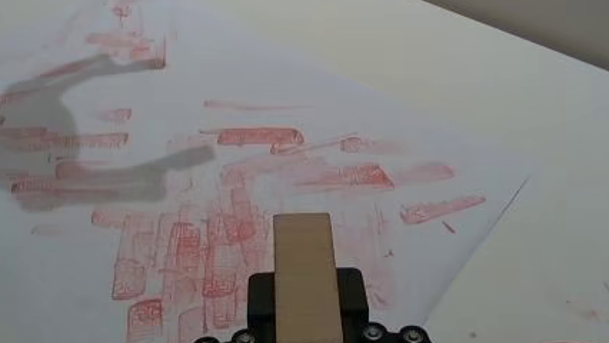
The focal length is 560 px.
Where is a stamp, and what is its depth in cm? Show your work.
Location: (303, 285)
Endpoints: (275, 307), (341, 304)
Span in the image = sqrt((341 - 275)^2 + (307 - 304)^2) = 66 px
Physical span ≈ 1.7 cm
Distance from the camera = focal length * physical span / span in the image = 560 * 1.7 / 66 = 14.4 cm
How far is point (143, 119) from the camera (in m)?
0.288
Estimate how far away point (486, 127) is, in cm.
29.8
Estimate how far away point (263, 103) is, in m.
0.303
